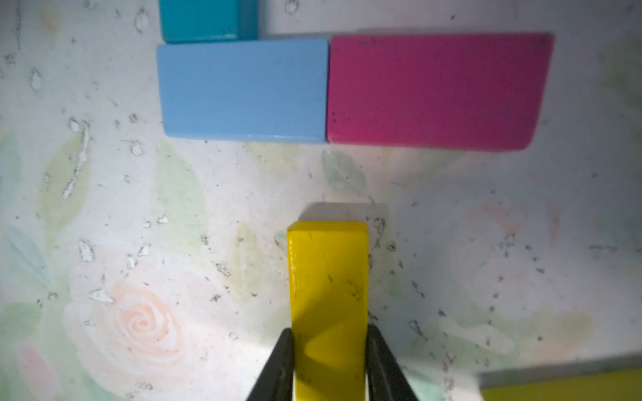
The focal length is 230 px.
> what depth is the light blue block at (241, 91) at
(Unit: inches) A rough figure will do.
3 in
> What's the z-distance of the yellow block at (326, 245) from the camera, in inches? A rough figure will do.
3 in
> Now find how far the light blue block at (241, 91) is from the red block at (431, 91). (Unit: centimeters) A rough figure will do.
6 cm
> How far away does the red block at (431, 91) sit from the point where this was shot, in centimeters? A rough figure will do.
6 cm
